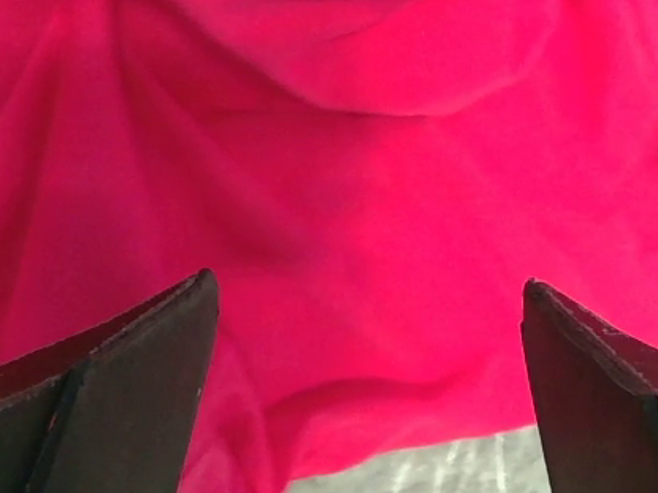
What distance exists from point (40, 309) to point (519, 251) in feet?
0.650

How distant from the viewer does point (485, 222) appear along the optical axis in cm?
26.7

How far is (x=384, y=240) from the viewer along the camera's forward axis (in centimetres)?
24.0

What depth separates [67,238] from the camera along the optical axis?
174 mm

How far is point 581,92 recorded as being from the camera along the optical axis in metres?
0.284

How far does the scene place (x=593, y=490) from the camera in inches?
3.70

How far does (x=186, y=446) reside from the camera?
0.445 ft

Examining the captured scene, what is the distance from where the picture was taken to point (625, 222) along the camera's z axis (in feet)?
1.103

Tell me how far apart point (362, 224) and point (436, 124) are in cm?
5.0

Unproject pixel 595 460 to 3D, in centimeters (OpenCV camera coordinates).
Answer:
(4.1, 3.3, 9.4)

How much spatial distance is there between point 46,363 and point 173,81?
0.105 meters

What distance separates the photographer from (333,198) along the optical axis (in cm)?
22.4

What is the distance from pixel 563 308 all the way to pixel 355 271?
0.124 meters

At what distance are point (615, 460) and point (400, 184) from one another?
163 mm

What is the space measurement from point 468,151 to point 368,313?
0.257ft

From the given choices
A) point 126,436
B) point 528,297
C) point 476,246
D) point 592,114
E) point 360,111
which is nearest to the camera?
point 126,436

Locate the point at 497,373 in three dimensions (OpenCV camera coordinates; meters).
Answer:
(0.081, 0.061, 0.294)

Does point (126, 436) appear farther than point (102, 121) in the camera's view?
No

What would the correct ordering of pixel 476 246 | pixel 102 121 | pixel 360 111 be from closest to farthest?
pixel 102 121, pixel 360 111, pixel 476 246

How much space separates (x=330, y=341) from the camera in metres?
0.238

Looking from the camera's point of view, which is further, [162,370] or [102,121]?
[102,121]

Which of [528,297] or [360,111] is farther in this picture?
[360,111]

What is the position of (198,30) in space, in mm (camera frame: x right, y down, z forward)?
(-35, -59, 172)
